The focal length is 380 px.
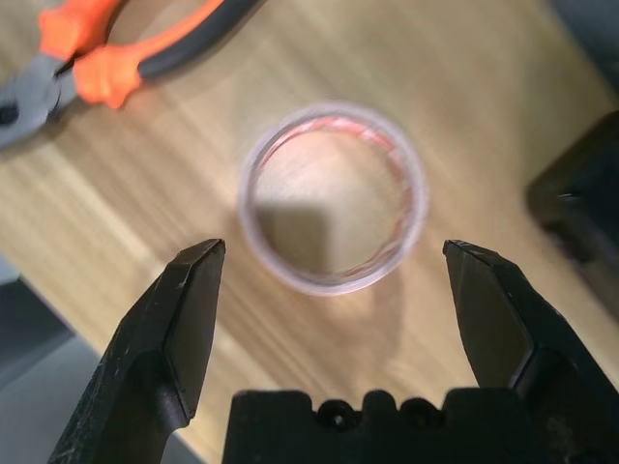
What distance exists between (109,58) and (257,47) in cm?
6.7

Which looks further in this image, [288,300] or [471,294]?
[288,300]

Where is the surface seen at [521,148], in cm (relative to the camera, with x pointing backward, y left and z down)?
(-19.5, -11.1, -4.2)

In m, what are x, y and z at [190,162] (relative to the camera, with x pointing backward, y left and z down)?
(-0.185, 0.056, -0.033)

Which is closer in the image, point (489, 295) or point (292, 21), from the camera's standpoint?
point (489, 295)

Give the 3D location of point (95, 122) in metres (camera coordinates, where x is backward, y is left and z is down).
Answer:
(-0.182, 0.102, -0.052)

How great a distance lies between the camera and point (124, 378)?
0.220 feet

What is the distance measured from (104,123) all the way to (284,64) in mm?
92

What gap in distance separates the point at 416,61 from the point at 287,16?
6.7 centimetres

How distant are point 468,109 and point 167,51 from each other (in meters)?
0.149

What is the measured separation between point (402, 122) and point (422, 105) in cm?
1.3

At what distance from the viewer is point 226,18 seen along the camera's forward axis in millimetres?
179

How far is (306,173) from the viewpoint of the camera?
0.622 feet

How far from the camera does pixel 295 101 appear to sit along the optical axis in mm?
187

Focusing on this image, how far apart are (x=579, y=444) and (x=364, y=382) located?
13.6 cm

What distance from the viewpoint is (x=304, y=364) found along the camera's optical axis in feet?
0.635

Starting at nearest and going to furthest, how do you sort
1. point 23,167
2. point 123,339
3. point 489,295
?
1. point 123,339
2. point 489,295
3. point 23,167

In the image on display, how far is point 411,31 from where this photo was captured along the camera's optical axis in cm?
18.9

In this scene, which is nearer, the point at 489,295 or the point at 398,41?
the point at 489,295

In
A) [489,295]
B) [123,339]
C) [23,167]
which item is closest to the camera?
[123,339]

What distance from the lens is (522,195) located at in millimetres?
195

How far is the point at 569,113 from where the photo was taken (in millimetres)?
196

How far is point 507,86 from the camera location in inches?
7.60
